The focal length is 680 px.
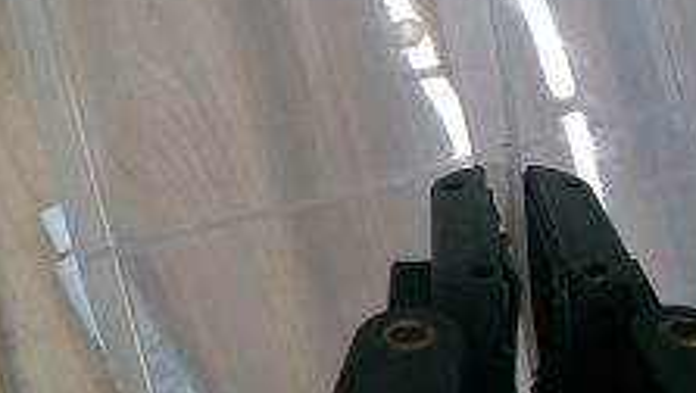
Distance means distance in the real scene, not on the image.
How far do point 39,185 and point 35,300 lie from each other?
1.65 inches

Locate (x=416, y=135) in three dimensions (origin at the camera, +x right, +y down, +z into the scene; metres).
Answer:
(0.030, -0.026, 0.292)

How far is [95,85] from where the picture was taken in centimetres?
27.1

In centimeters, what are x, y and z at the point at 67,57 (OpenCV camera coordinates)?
(-10.4, -5.2, 27.0)

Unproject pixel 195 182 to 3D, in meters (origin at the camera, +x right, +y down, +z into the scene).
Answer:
(-0.058, -0.006, 0.276)

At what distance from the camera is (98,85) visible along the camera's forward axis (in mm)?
271

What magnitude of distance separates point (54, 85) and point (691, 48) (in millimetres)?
275

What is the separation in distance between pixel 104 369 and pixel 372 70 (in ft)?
0.511

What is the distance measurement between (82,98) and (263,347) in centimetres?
11.7

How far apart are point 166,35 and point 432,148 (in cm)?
11.6

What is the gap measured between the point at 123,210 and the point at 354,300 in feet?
0.314

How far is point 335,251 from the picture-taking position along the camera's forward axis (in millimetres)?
284

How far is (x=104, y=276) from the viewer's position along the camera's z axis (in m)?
0.269

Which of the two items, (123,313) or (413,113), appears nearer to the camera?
(123,313)

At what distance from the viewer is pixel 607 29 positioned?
0.299 m

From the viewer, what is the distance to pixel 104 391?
0.876 feet

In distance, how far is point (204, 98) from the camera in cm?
27.8

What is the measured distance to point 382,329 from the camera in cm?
7.1

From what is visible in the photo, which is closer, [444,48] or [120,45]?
[120,45]

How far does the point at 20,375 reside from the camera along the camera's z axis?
262 millimetres
